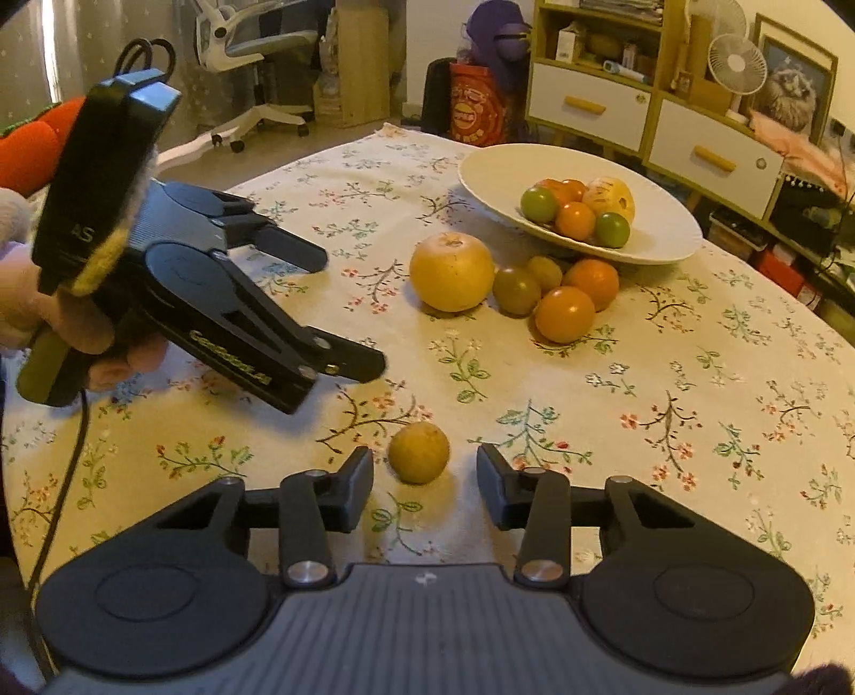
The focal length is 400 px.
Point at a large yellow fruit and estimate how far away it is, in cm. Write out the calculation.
Pixel: (452, 269)
Edge pixels: (409, 272), (494, 272)
Size in the image = 494 − 409 = 85 px
Actual size ≈ 5.0 cm
Depth = focal length × actual size ÷ size in the image = 400 × 5.0 ÷ 85 = 23.5 cm
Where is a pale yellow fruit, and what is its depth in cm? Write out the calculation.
Pixel: (420, 449)
Edge pixels: (394, 471), (444, 434)
Size in the image = √((444 − 394)² + (471 − 434)²) = 62 px
Actual size ≈ 2.6 cm
Depth = focal length × actual size ÷ size in the image = 400 × 2.6 ÷ 62 = 16.8 cm
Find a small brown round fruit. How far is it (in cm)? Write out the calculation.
Pixel: (514, 288)
Edge pixels: (493, 284), (540, 298)
Size in the image = √((540 − 493)² + (298 − 284)²) = 49 px
Actual size ≈ 2.9 cm
Depth = focal length × actual size ÷ size in the image = 400 × 2.9 ÷ 49 = 23.7 cm
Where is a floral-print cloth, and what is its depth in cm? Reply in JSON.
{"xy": [705, 387], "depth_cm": 19.6}
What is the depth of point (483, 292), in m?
0.228
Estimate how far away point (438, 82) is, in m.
1.145
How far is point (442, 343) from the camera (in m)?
0.224
